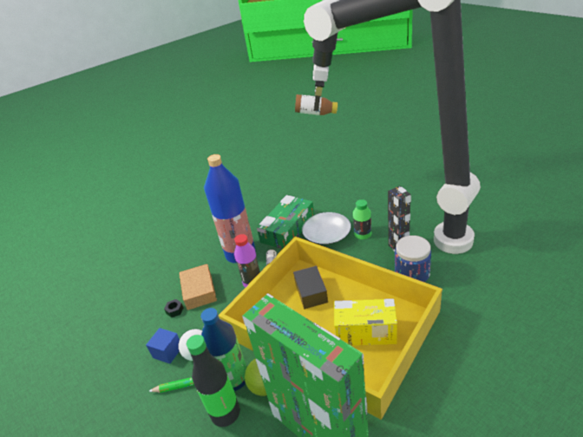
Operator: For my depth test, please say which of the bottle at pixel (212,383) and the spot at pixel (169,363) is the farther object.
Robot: the spot at pixel (169,363)
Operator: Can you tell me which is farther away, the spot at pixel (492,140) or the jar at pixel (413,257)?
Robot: the spot at pixel (492,140)
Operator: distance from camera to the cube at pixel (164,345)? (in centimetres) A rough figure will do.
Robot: 101cm
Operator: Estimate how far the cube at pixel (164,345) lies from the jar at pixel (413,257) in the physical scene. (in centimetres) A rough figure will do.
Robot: 60cm
